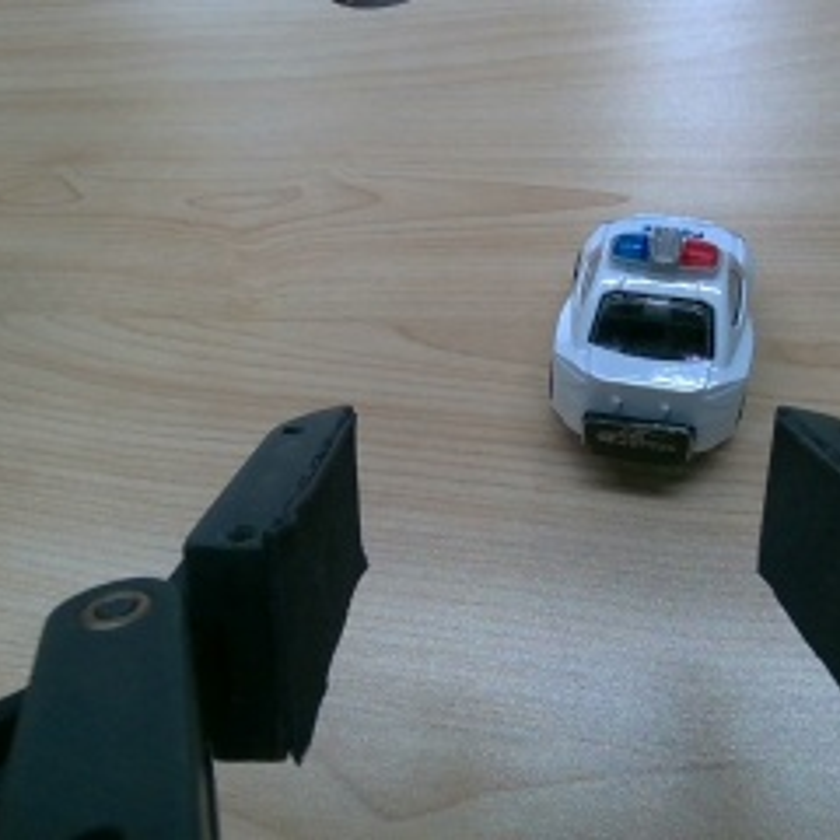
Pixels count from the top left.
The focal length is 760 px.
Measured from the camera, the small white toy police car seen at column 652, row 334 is 152mm away.
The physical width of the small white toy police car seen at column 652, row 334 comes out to 38mm.
